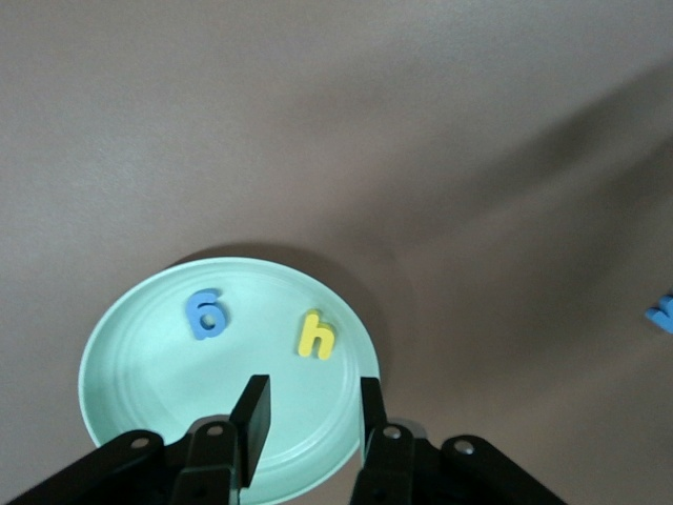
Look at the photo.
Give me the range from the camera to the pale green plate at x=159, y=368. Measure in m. 0.290m
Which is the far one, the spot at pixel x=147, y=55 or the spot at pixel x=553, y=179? the spot at pixel x=553, y=179
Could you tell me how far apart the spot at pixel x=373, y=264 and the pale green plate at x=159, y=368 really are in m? 0.170m
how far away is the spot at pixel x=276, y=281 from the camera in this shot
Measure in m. 0.279m
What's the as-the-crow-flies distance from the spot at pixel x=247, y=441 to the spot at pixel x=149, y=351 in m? 0.192m
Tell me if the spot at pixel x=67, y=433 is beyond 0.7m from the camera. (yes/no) no
